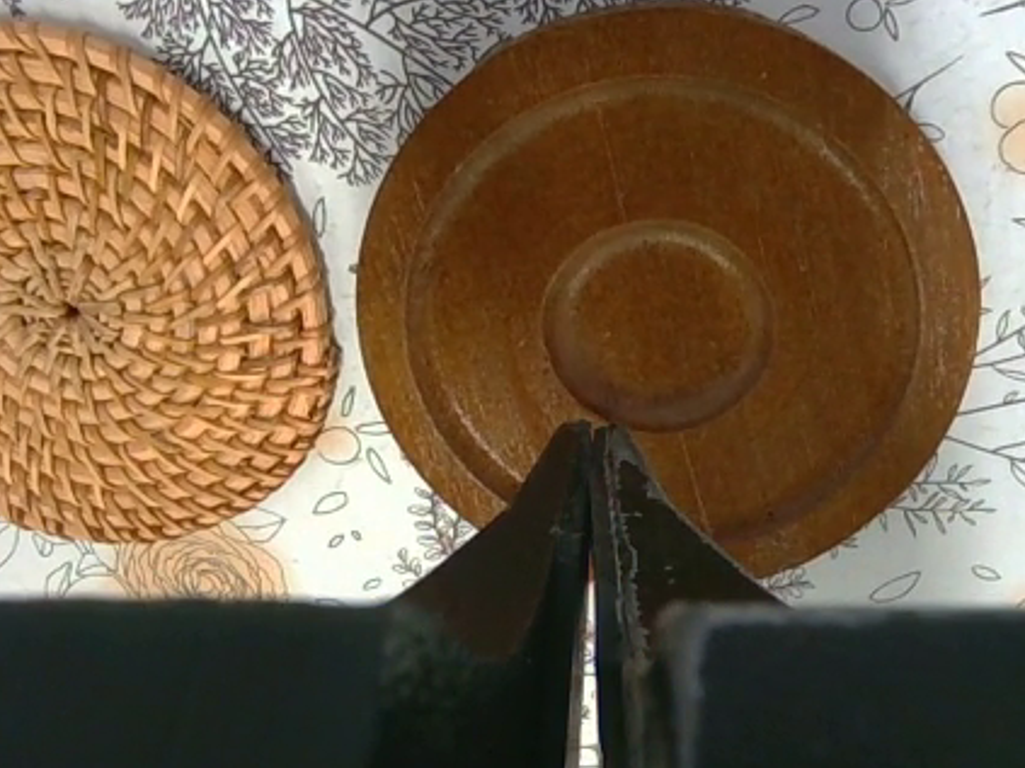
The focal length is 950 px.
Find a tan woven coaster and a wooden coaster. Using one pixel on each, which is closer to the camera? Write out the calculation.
Tan woven coaster: at (73, 311), depth ≈ 18.4 cm
Wooden coaster: at (667, 221), depth ≈ 13.3 cm
Comparison: 13.3 < 18.4
Closer: wooden coaster
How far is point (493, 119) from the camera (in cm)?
13.4
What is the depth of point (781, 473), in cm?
14.2
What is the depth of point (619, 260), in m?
0.135
